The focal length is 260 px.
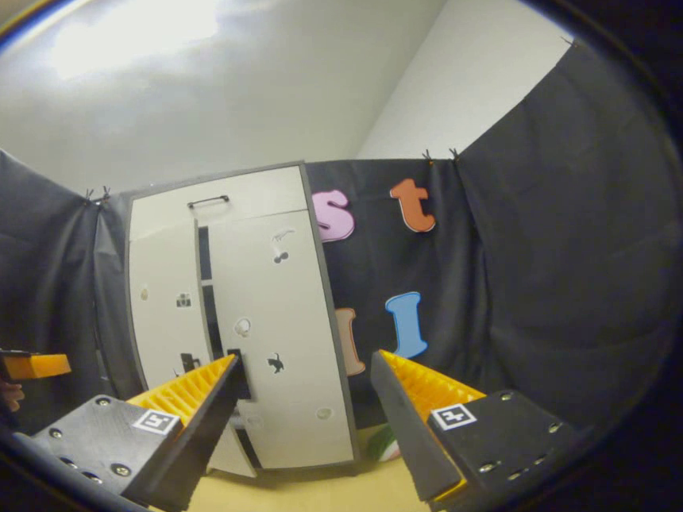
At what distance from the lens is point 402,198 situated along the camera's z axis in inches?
42.97

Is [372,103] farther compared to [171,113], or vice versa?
[372,103]

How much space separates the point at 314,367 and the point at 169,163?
2.712 meters

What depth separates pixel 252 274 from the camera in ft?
1.832

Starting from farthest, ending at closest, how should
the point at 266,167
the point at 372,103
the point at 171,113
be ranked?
1. the point at 372,103
2. the point at 171,113
3. the point at 266,167

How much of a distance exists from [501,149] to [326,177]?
0.838m

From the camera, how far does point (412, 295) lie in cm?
98.6

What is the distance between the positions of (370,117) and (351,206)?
1771mm

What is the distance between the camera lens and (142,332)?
468mm

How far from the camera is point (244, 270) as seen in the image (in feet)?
1.831

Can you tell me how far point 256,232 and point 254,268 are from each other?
0.100 meters

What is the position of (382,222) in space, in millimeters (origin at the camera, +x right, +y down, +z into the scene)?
(172, -154, 1040)

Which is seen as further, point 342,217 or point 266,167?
point 342,217

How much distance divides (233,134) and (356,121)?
1.224 m

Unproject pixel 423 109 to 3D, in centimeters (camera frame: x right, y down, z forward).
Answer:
(62.9, -115.0, 147.1)

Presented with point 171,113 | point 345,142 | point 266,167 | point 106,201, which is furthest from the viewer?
point 345,142

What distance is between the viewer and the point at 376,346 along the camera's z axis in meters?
0.917

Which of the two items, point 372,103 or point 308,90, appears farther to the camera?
point 372,103

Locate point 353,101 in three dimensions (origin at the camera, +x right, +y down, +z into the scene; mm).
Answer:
(166, -1603, 1951)

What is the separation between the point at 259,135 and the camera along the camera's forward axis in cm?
214.0

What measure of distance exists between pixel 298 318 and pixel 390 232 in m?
0.632

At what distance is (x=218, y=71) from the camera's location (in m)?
1.339

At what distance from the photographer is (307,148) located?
2.482 meters
